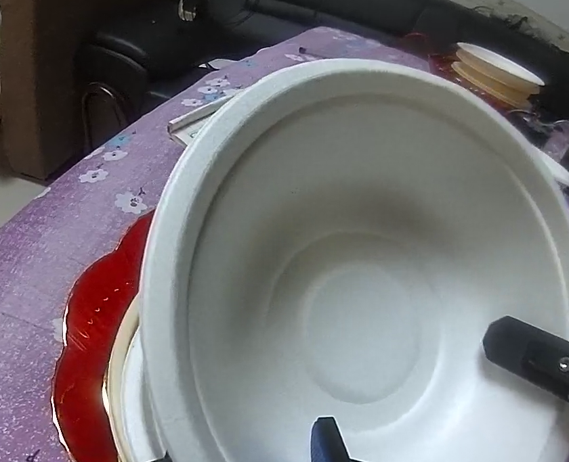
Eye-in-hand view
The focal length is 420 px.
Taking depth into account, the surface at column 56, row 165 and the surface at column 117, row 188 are 1.28 meters apart.
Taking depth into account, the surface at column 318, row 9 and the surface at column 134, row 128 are 1.34 meters apart.
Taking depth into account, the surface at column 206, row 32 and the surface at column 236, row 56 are 0.15 meters apart.
